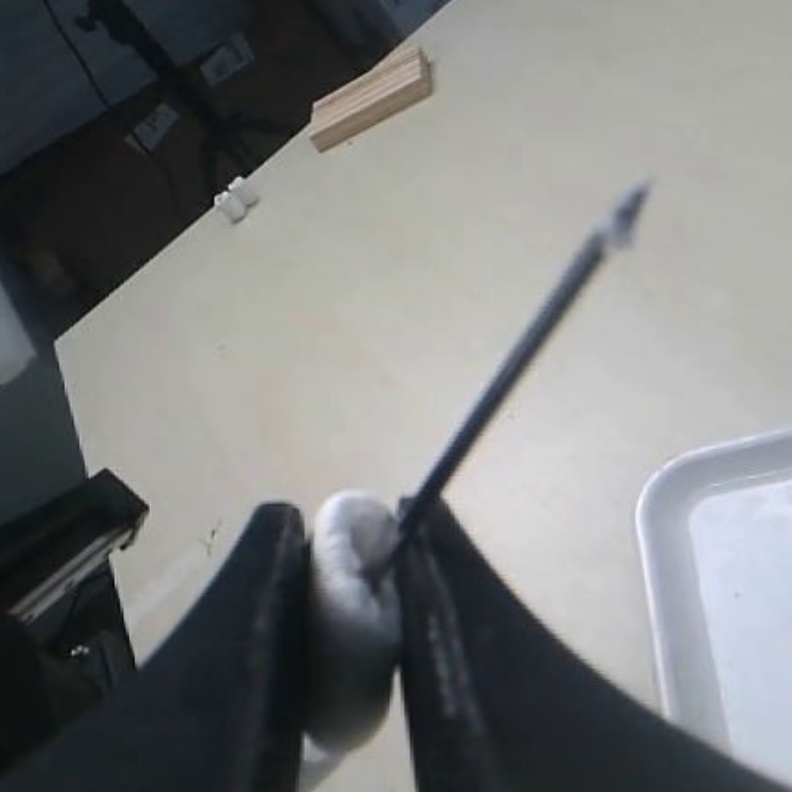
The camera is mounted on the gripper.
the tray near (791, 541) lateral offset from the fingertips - 17 cm to the right
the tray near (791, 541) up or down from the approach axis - down
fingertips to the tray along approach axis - 19 cm
